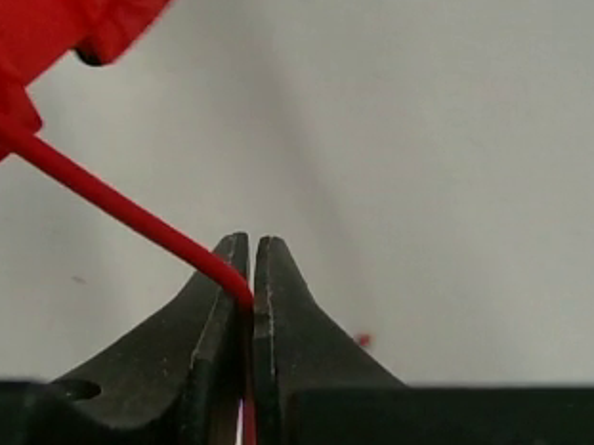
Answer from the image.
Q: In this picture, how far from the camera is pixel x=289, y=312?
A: 4.1 in
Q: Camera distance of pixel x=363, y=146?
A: 17.1 in
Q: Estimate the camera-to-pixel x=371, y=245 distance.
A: 16.3 in
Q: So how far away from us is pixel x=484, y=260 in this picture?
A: 16.4 in
